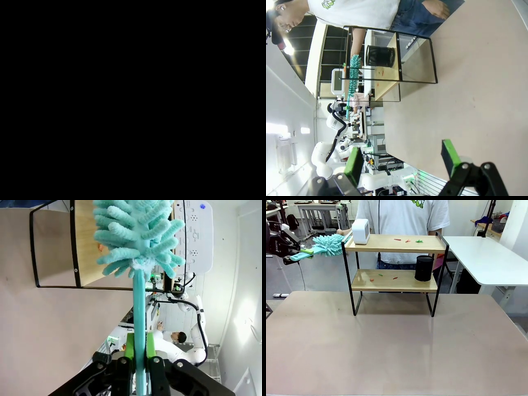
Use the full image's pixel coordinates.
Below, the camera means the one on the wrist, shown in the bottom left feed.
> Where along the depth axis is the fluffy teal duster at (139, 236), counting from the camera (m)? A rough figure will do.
around 0.11 metres
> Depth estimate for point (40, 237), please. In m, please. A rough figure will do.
around 0.33 metres
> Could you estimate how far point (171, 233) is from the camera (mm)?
around 113 millimetres
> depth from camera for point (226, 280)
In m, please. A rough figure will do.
around 3.08 metres
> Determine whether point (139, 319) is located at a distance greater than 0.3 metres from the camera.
no
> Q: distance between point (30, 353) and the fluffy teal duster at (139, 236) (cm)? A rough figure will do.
around 41 centimetres
